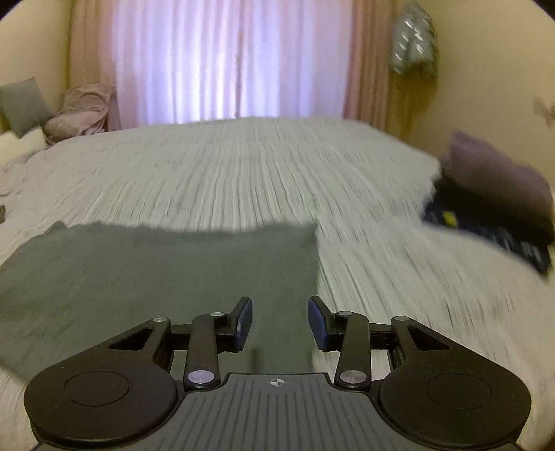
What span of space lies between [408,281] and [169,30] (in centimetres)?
199.8

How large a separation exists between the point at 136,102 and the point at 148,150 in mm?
1155

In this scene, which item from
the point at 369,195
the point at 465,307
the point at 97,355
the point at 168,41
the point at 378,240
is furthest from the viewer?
the point at 168,41

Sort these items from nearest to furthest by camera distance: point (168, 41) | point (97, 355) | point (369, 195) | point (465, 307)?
point (97, 355), point (465, 307), point (369, 195), point (168, 41)

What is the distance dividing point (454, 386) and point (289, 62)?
1883 millimetres

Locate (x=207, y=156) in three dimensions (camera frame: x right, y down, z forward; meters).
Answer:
(-0.199, -0.232, 0.677)

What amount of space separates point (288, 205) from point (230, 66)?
1.545 metres

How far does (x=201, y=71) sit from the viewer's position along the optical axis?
1445mm

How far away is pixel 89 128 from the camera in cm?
119.7

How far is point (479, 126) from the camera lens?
1.193 meters

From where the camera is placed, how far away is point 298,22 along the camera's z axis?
129.6cm

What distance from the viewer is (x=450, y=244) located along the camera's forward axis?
0.332m

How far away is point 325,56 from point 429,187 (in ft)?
4.752

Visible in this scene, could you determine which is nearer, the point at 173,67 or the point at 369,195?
the point at 369,195

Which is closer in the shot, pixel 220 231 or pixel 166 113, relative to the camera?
pixel 220 231

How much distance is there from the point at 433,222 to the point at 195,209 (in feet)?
1.361

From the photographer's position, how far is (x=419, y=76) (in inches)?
57.75

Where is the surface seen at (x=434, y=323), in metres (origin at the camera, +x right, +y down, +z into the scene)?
(0.154, 0.083, 0.212)

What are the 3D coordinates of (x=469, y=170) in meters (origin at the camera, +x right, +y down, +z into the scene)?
(0.355, -0.128, 0.373)

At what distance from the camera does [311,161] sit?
25.49 inches

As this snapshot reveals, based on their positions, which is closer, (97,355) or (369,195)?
(97,355)

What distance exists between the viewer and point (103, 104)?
1321mm

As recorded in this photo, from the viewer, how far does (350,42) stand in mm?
1381
